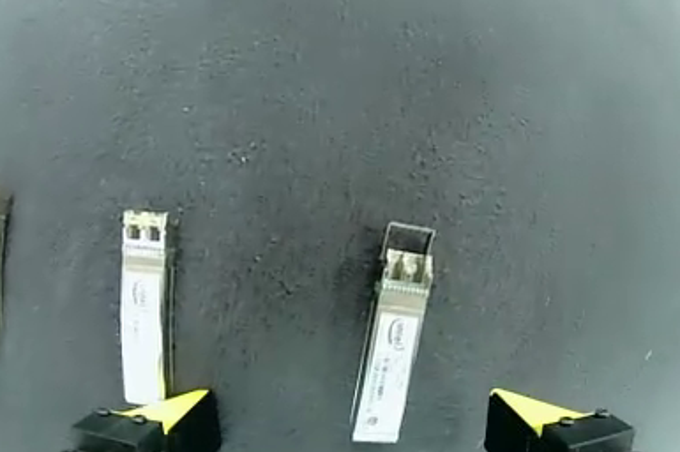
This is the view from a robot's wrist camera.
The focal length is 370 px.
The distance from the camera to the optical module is 4 inches.
